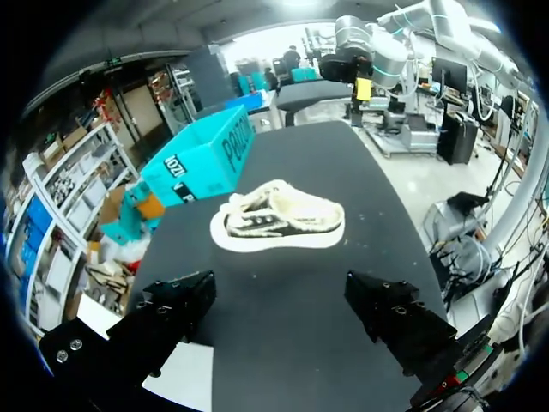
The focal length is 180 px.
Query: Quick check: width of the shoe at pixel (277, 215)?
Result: 12.2 cm
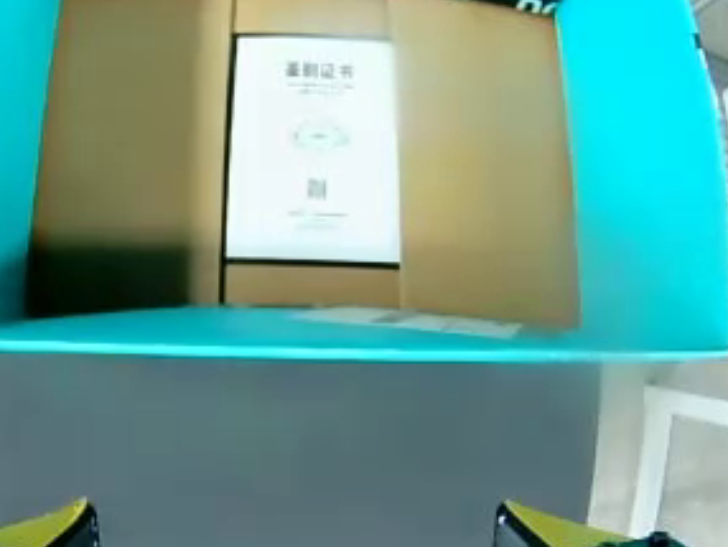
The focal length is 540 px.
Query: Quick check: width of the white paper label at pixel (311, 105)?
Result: 11.2 cm
